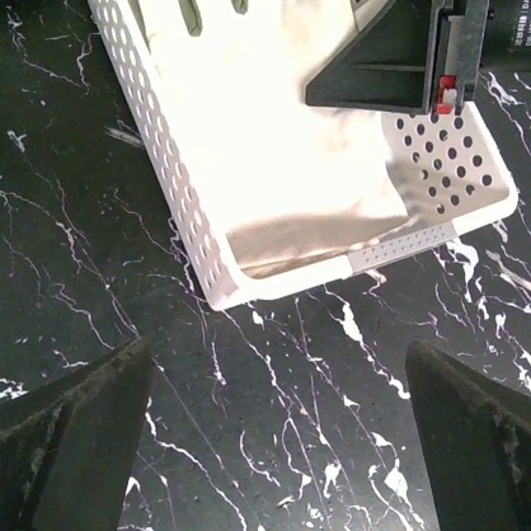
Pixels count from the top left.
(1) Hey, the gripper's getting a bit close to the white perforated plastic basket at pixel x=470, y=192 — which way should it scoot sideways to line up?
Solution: Right.
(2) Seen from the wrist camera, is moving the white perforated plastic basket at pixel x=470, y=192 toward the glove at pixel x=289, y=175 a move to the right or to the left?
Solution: Left.
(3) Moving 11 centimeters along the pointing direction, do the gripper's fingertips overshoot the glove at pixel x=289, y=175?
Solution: No.
